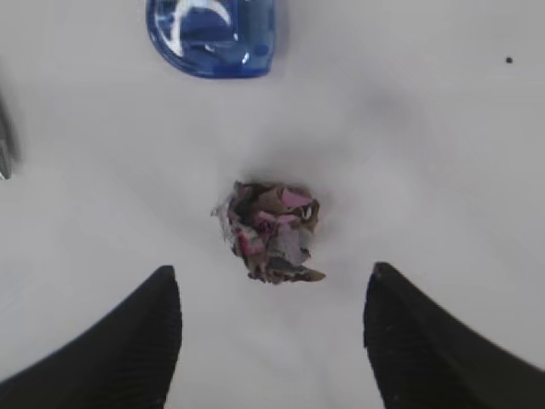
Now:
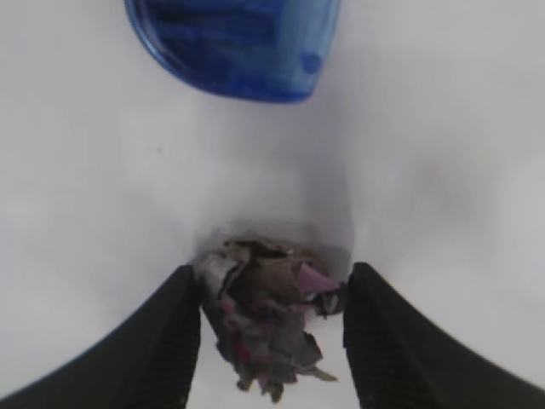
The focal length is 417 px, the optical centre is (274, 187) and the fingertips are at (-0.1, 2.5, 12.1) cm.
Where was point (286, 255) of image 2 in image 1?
[275, 187]
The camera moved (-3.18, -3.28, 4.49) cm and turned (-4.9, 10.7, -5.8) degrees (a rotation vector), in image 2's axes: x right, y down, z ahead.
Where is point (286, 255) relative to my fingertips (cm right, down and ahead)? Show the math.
Match in image 1: (275, 187)
Lens distortion: small
Corrected for the turn = (275, 187) rotated by (4.9, -10.7, 5.8) degrees = (198, 147)
Shift in y = 147 - 255 = -108 px
Pixels from centre = 147 - 187 = -40 px
Depth = (focal length * move down - pixels from centre * move ahead) / shift = (417 * (-3.28) - (-40) * 4.49) / (-108) = (-1367.76 - (-179.6)) / (-108) = -1188.16 / (-108) = 11.0 cm
Right of the camera = (x - centre x) * depth / focal length = (286 - 274) * 11.0 / 417 = 0.3 cm
Down from the camera = (y - centre y) * depth / focal length = (255 - 187) * 11.0 / 417 = 1.8 cm
From the fingertips = (right, down, depth) - fingertips = (0.3, 1.8, 11.0) - (-0.1, 2.5, 12.1) = (0.4, -0.7, -1.1) cm
Between the fingers? maybe
